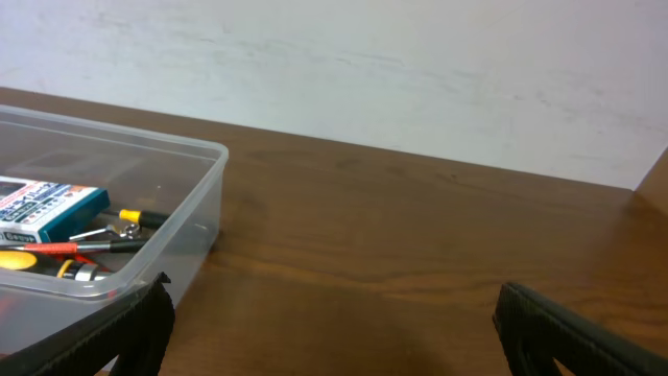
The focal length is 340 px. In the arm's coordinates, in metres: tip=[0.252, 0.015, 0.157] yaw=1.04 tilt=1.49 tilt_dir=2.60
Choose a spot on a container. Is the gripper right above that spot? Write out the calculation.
Container: at (159, 170)
Spot straight below the gripper: below the image
Gap right in the image: about -0.163 m
Gap up in the image: about 0.237 m
Image right, in the arm's axes = (cos(yaw), sin(yaw)) = (cos(1.04), sin(1.04)) = (0.506, 0.862)
Image up, in the arm's axes = (-sin(yaw), cos(yaw)) = (-0.862, 0.506)
Move = gap right * image right + gap up * image up = -0.163 * (0.506, 0.862) + 0.237 * (-0.862, 0.506) = (-0.287, -0.021) m
Target = tip + move = (0.252, 0.015) + (-0.287, -0.021) = (-0.035, -0.006) m
Distance to move = sqrt((-0.287)^2 + (-0.021)^2) = 0.288 m
Lined up (within 0.02 m)? 0.288 >= 0.02, so no
